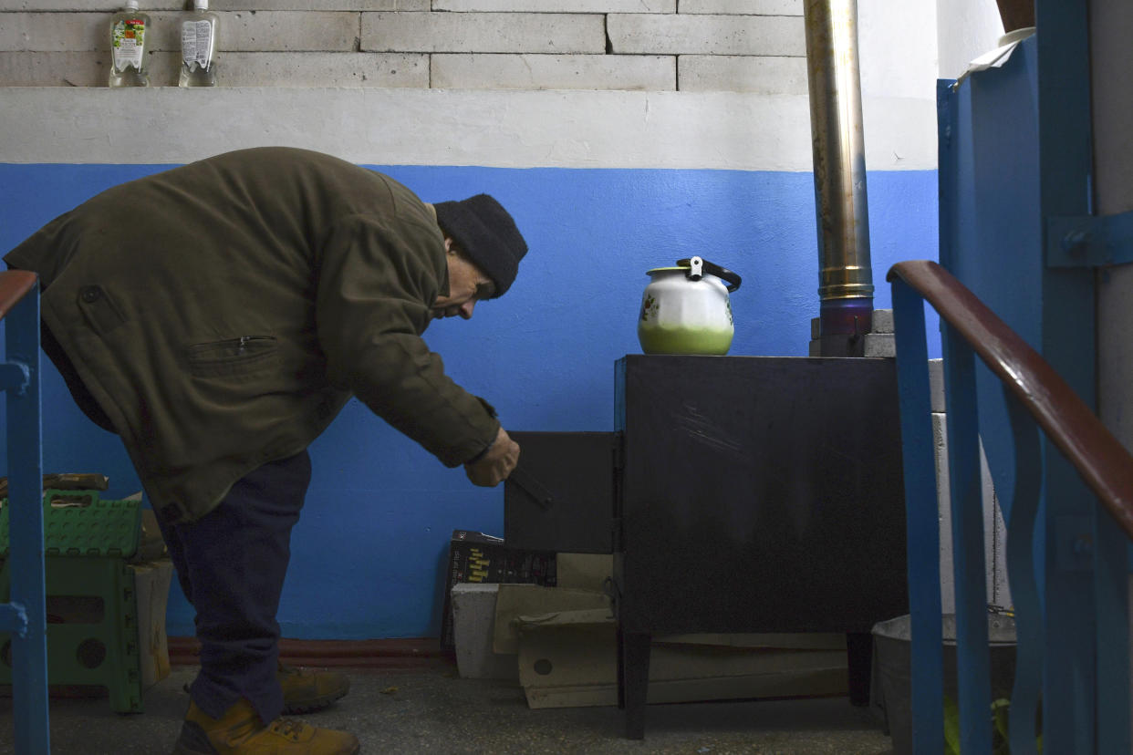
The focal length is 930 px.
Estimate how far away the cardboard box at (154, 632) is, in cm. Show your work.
Edge pixels: (151, 561), (159, 681)
Actual size ≈ 28.2 cm
Apparent size = √((159 − 151)² + (681 − 561)²) = 120 px
Depth = focal length × actual size / apparent size = 930 × 28.2 / 120 = 218.6 cm
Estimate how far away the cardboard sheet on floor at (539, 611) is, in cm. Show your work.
Edge pixels: (495, 602), (609, 608)
Actual size ≈ 26.9 cm
Apparent size = √((609 − 495)² + (608 − 602)²) = 114 px
Depth = focal length × actual size / apparent size = 930 × 26.9 / 114 = 219.4 cm
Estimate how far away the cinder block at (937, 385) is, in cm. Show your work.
Edge pixels: (935, 358), (939, 413)
Actual size ≈ 11.8 cm
Apparent size = √((939 − 935)² + (413 − 358)²) = 55 px
Depth = focal length × actual size / apparent size = 930 × 11.8 / 55 = 199.5 cm
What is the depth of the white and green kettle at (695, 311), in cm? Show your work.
Edge pixels: (638, 317), (733, 317)
Actual size ≈ 20.8 cm
Apparent size = 733 − 638 = 95 px
Depth = focal length × actual size / apparent size = 930 × 20.8 / 95 = 203.6 cm
